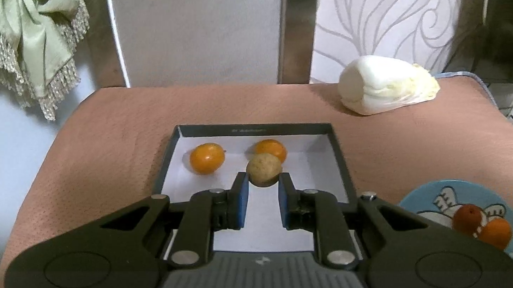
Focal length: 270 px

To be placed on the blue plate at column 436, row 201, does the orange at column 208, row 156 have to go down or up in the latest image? down
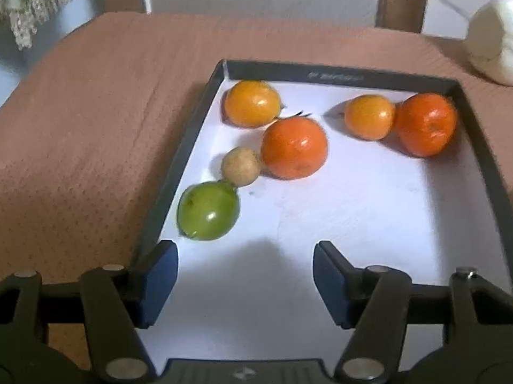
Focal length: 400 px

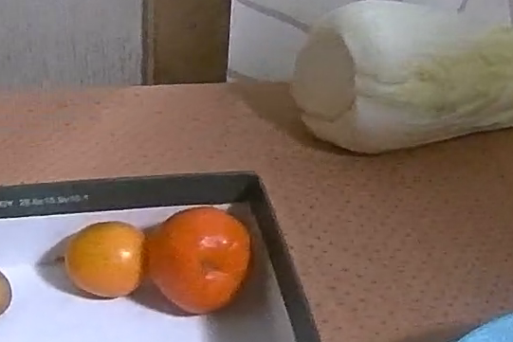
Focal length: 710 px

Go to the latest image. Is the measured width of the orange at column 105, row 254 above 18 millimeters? yes
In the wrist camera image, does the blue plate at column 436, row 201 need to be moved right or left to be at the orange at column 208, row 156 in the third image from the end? left
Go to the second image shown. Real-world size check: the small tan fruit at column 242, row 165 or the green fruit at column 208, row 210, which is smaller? the small tan fruit
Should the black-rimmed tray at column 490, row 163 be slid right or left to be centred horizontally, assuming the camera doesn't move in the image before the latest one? left
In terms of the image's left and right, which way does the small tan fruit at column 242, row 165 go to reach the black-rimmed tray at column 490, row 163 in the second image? right
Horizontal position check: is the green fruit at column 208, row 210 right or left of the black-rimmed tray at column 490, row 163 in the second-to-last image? left
